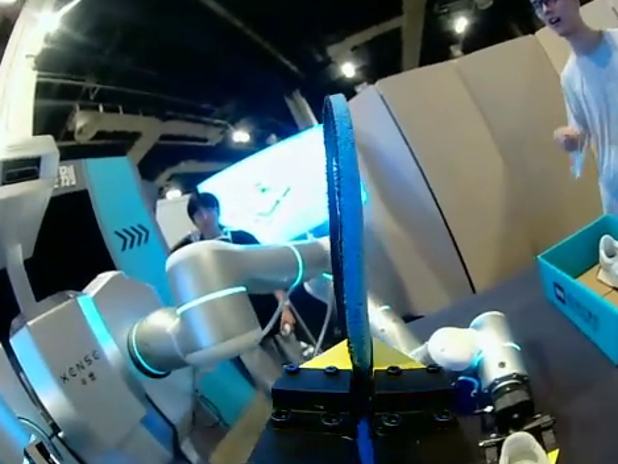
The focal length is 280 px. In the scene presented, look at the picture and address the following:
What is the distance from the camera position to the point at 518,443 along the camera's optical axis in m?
0.214

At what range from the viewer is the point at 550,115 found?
1355 mm

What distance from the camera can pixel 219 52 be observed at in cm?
293.3

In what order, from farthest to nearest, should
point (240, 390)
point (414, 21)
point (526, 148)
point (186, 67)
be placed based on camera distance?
point (414, 21) → point (186, 67) → point (240, 390) → point (526, 148)

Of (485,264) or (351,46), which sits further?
(351,46)

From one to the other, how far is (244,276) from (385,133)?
1.592m

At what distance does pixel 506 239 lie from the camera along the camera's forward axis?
1.635 meters

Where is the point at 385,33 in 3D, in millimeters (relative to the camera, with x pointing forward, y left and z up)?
(3490, -1043, 3196)

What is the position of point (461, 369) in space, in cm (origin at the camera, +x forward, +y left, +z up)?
(42.1, -27.9, -26.7)

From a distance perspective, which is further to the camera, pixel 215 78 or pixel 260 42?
pixel 215 78

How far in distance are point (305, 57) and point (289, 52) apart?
1.022 ft

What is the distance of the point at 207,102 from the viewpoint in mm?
3749

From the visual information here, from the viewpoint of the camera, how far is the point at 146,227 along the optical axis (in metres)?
2.401

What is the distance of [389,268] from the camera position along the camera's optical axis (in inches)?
83.41

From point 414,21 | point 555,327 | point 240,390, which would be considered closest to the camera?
point 555,327

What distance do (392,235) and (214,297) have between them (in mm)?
1775

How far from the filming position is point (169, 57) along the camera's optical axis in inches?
101.59

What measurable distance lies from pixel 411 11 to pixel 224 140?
365.0 centimetres

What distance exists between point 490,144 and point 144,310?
2.128 meters

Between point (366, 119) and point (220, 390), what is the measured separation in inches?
103.48

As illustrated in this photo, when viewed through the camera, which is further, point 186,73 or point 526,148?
point 186,73

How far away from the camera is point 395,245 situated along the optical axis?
1.999 m

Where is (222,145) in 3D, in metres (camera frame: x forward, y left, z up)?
(4.415, 1.523, 1.442)
